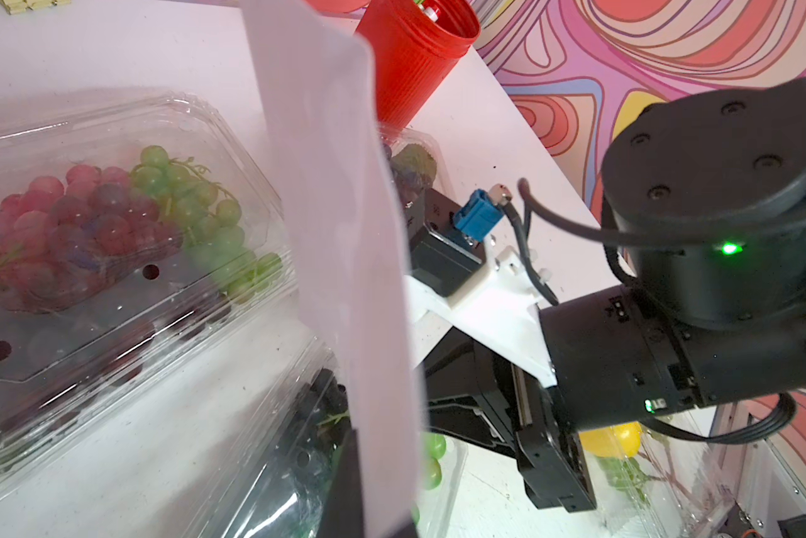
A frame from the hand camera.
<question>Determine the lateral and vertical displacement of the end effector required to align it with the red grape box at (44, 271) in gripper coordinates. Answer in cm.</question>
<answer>It's 16.8 cm left and 3.7 cm down.</answer>
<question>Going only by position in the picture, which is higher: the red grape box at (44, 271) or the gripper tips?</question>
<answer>The red grape box at (44, 271) is higher in the picture.</answer>
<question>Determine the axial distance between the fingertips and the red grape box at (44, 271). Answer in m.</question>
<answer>Estimated 0.123 m.</answer>
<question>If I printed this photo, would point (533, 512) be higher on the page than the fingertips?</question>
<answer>No.</answer>
